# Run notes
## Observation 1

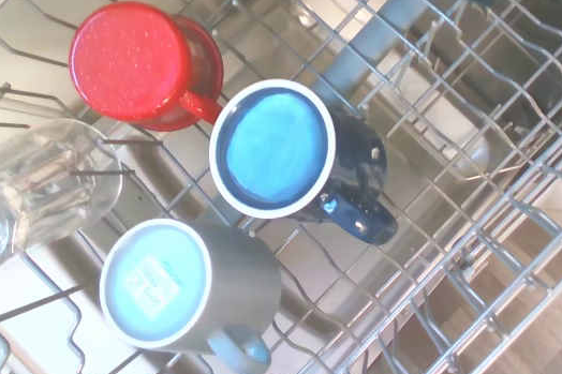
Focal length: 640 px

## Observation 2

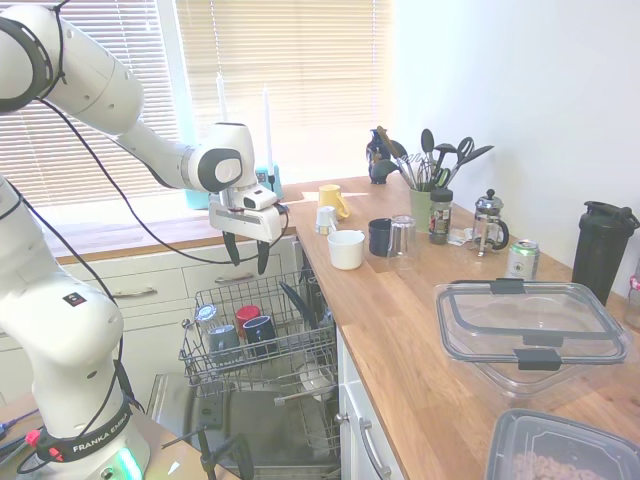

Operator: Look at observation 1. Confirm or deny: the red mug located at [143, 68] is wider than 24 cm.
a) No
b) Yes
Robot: a)
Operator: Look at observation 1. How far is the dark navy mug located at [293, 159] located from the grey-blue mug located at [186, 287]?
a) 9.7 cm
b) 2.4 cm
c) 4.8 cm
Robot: a)
